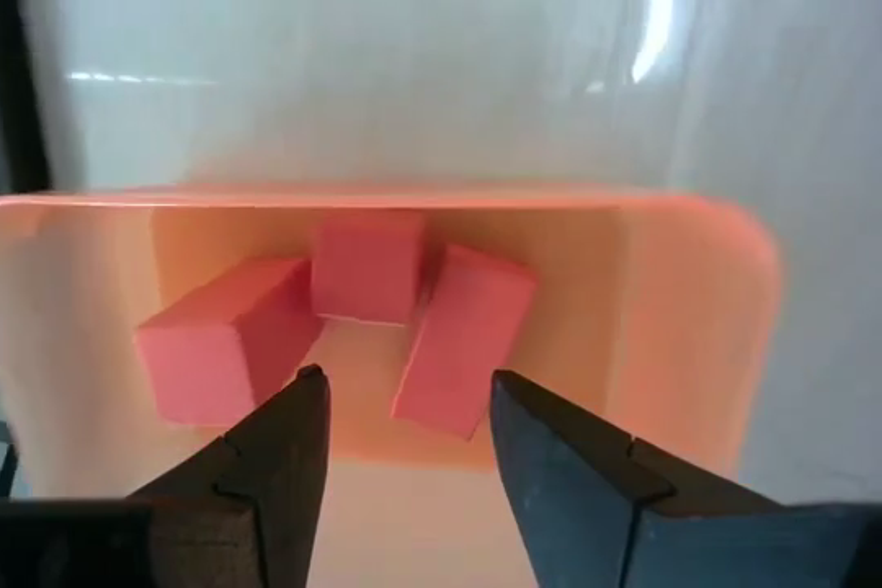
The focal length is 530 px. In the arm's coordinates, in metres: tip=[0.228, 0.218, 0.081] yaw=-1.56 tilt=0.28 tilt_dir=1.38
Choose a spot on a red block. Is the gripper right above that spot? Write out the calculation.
Red block: at (474, 317)
Spot straight below the gripper: (447, 310)
Error right in the image ≈ 0.009 m
Error up in the image ≈ -0.002 m
Image right, in the arm's axes = (cos(yaw), sin(yaw)) = (cos(-1.56), sin(-1.56)) = (0.011, -1.000)
Image up, in the arm's axes = (-sin(yaw), cos(yaw)) = (1.000, 0.011)
Move = error right · image right + error up · image up = 0.009 · (0.011, -1.000) + (-0.002) · (1.000, 0.011) = (-0.002, -0.009) m
Target = tip + move = (0.228, 0.218) + (-0.002, -0.009) = (0.226, 0.209) m
Distance to move = √((-0.002)² + (-0.009)²) = 0.009 m
Lined up (within 0.02 m)? 0.009 < 0.02, so yes
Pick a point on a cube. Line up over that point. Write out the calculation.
Cube: at (368, 244)
Spot straight below the gripper: (447, 310)
Error right in the image ≈ -0.021 m
Error up in the image ≈ 0.021 m
Image right, in the arm's axes = (cos(yaw), sin(yaw)) = (cos(-1.56), sin(-1.56)) = (0.011, -1.000)
Image up, in the arm's axes = (-sin(yaw), cos(yaw)) = (1.000, 0.011)
Move = error right · image right + error up · image up = -0.021 · (0.011, -1.000) + 0.021 · (1.000, 0.011) = (0.021, 0.021) m
Target = tip + move = (0.228, 0.218) + (0.021, 0.021) = (0.249, 0.239) m
Distance to move = √(0.021² + 0.021²) = 0.030 m
Lined up to begin with (within 0.02 m)? 0.030 ≥ 0.02, so no
